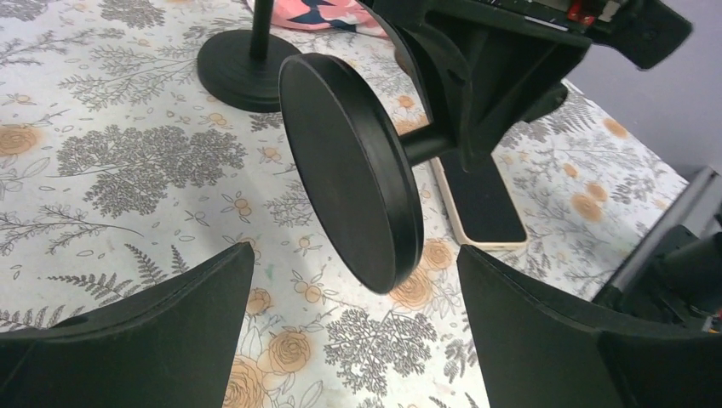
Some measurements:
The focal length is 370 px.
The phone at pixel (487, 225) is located 22.1 centimetres from the end effector's fingertips.
